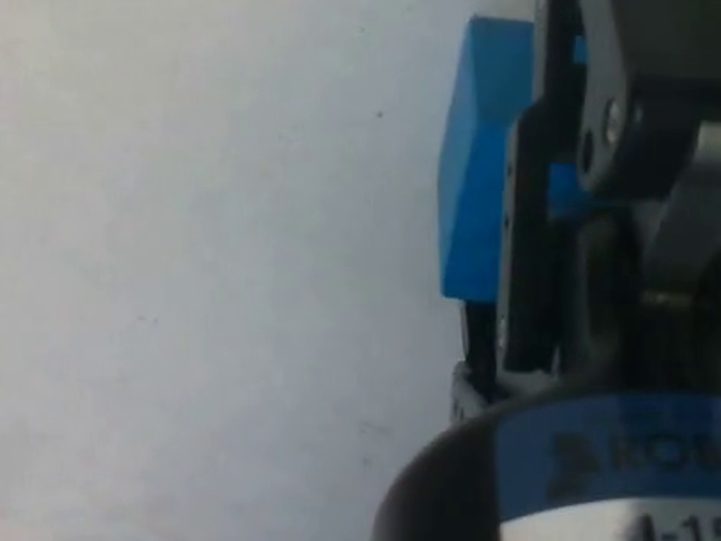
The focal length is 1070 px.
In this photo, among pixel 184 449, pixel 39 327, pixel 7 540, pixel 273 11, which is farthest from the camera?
pixel 7 540

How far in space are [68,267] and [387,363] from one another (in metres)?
0.101

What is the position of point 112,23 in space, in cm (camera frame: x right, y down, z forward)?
(-6.1, -6.1, 26.4)

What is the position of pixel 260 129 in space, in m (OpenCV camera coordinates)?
(-0.026, -0.037, 0.282)

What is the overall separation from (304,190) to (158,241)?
0.153 feet

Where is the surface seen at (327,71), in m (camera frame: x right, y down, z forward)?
(-0.008, -0.050, 0.271)

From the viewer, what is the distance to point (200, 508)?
38.2cm

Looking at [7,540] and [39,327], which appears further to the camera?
[7,540]

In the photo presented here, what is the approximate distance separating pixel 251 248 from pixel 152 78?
0.059 metres

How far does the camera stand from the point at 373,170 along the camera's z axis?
11.41 inches

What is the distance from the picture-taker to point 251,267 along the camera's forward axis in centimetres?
31.2

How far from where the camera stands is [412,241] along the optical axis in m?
0.305

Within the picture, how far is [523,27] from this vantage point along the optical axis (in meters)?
0.249

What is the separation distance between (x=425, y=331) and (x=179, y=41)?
11.6cm

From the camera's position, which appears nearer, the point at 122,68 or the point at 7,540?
the point at 122,68

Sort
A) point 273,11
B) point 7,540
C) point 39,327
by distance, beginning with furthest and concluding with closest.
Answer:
point 7,540 > point 39,327 > point 273,11

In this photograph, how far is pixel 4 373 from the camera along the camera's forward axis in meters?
0.343

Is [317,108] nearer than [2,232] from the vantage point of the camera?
Yes

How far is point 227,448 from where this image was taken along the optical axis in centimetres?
36.2

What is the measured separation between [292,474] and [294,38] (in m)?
0.165

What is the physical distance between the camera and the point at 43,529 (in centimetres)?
39.2

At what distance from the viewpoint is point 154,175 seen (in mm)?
293

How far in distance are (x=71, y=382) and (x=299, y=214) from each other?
10.1cm
